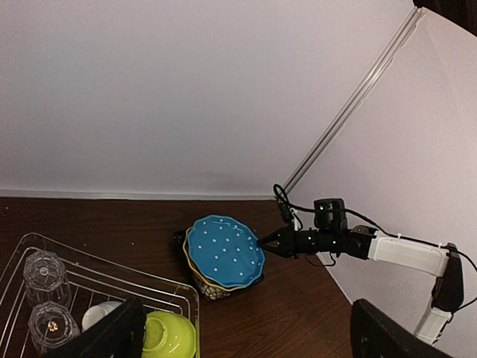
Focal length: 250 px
Which has the larger distance to the camera, the blue dotted plate at 226,253 or the lime-green bowl?

The farther one is the blue dotted plate.

I'd like to know the width of the blue dotted plate at 226,253.

Roughly 195mm.

From where this photo was taken, how far away is the yellow plate at 184,249?

That's 530mm.

